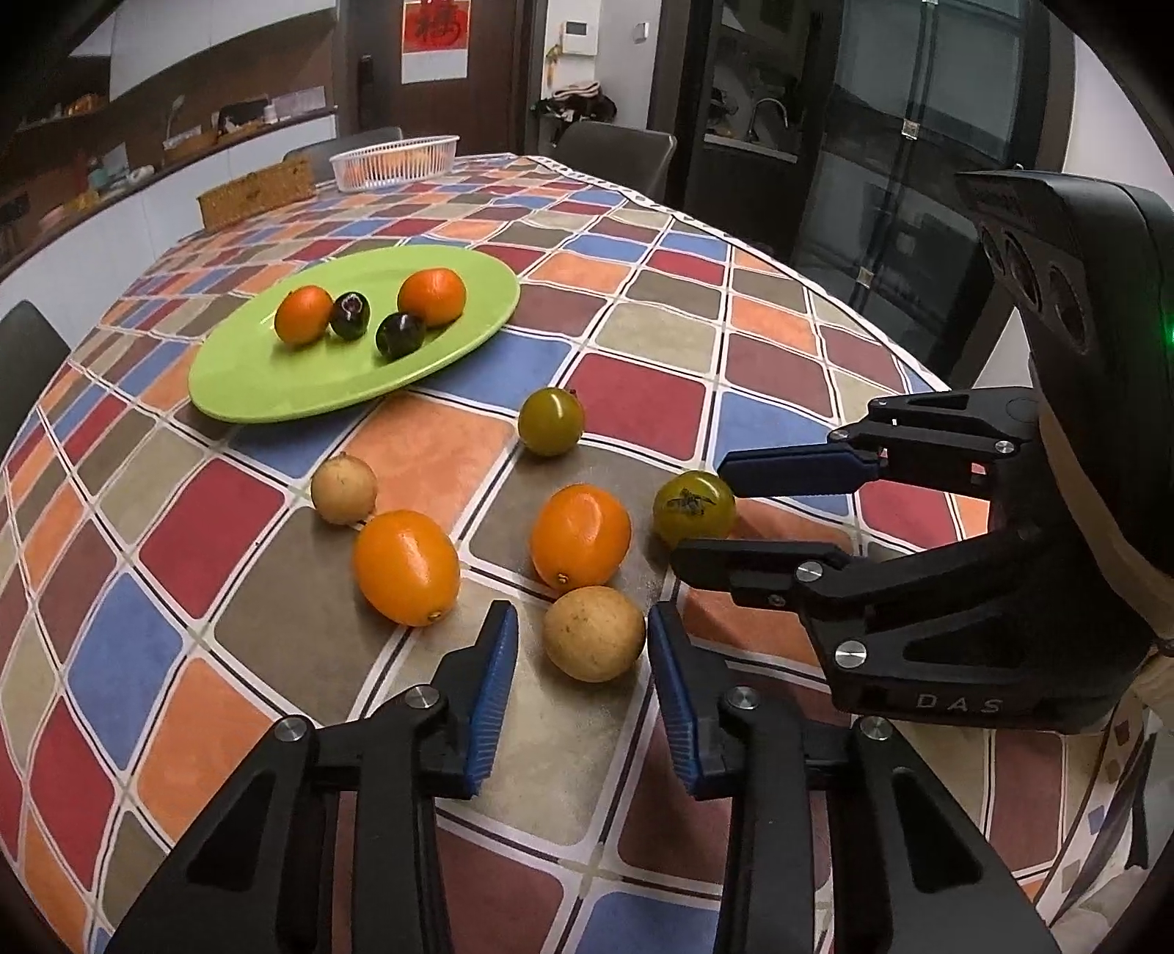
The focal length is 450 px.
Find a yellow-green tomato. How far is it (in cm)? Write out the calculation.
Pixel: (695, 505)
Edges: (653, 514), (734, 499)
Size in the image = sqrt((734 - 653)^2 + (514 - 499)^2) = 82 px
Actual size: about 2.9 cm
Depth = focal length * actual size / size in the image = 450 * 2.9 / 82 = 15.9 cm
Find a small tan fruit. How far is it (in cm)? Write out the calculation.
Pixel: (593, 634)
Edges: (559, 599), (628, 668)
Size in the image = sqrt((628 - 559)^2 + (668 - 599)^2) = 98 px
Actual size: about 2.7 cm
Depth = focal length * actual size / size in the image = 450 * 2.7 / 98 = 12.4 cm
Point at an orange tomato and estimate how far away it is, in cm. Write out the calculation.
Pixel: (580, 538)
Edges: (548, 586), (609, 494)
Size in the image = sqrt((609 - 548)^2 + (586 - 494)^2) = 110 px
Actual size: about 3.4 cm
Depth = focal length * actual size / size in the image = 450 * 3.4 / 110 = 13.9 cm
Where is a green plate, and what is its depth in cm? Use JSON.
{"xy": [242, 379], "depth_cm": 19.8}
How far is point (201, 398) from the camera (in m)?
0.173
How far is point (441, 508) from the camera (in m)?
0.165
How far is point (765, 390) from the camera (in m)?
0.234
